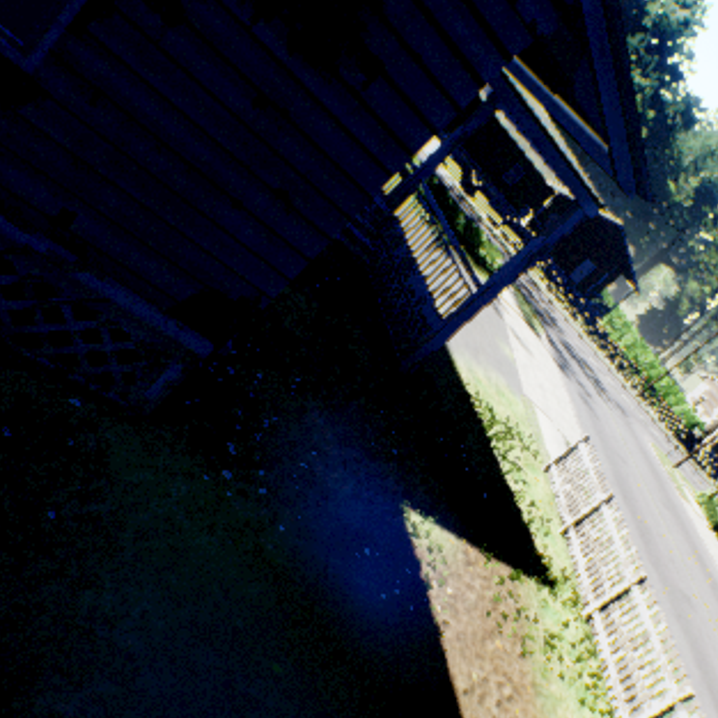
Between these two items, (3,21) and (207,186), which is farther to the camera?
(3,21)

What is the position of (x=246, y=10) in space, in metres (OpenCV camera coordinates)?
(-0.64, -2.12, 5.16)

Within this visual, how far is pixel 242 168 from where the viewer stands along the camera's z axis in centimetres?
571

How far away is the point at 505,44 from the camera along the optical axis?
5.45m

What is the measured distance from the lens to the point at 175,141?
5.55 metres

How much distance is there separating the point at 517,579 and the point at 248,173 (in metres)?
7.33

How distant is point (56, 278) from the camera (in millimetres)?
6083

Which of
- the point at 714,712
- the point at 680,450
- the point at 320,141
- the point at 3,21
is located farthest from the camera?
the point at 680,450

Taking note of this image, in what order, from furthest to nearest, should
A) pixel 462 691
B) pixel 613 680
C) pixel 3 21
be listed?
pixel 613 680
pixel 3 21
pixel 462 691

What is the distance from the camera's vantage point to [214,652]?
5.39 metres

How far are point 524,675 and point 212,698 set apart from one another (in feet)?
16.0

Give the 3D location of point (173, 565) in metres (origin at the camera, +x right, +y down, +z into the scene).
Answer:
(-1.38, 1.61, 5.77)

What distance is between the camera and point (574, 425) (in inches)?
892

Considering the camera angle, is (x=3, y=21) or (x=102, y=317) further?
(x=3, y=21)

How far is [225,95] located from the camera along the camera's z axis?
5422 millimetres

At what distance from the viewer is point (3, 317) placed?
622cm

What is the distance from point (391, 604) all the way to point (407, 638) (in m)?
0.40

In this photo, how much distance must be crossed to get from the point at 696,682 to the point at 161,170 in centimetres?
1414

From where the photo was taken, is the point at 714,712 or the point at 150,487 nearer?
the point at 150,487

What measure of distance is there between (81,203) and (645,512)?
20.7 m

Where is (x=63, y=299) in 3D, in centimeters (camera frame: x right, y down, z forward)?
(-217, -38, 619)

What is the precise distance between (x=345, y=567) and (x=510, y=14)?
16.7 ft

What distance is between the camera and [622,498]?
20746mm
